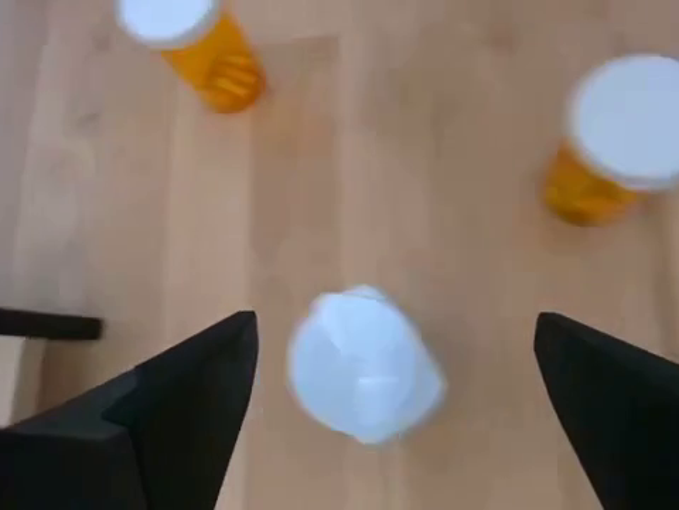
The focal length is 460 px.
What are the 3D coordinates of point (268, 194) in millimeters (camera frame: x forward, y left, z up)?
(238, 37, 31)

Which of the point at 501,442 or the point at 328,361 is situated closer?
the point at 328,361

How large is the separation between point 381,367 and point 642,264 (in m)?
0.140

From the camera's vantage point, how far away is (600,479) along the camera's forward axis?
0.083m

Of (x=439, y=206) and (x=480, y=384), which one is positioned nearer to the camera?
(x=480, y=384)

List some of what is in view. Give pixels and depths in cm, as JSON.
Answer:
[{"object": "white cap", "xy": [364, 364], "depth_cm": 12.7}]

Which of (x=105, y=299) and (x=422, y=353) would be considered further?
(x=105, y=299)

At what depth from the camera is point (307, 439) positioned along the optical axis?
0.207 meters

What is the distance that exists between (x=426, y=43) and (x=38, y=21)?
0.249 m

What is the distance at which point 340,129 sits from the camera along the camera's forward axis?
23.8cm

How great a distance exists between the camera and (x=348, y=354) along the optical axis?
0.129 meters

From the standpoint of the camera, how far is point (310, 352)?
131 millimetres

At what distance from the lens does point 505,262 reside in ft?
0.675

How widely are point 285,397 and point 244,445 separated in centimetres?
2.9

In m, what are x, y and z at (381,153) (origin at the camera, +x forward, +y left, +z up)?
(0.230, -0.021, 0.051)

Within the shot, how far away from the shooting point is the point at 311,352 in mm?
131

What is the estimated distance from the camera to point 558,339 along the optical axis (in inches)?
3.85

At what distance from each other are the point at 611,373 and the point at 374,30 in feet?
0.724
